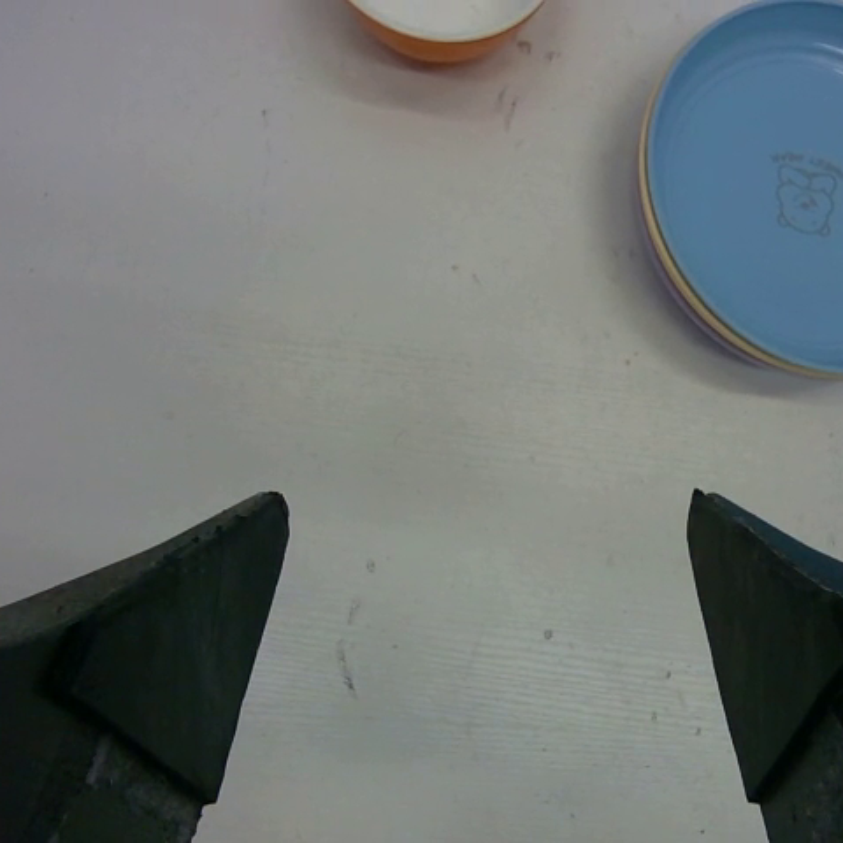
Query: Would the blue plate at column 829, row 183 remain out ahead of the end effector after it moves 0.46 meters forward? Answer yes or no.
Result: No.
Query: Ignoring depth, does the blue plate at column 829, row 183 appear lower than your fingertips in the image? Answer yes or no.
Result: No.
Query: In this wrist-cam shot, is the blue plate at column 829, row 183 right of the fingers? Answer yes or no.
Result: Yes.
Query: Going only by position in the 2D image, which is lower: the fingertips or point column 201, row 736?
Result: Point column 201, row 736.
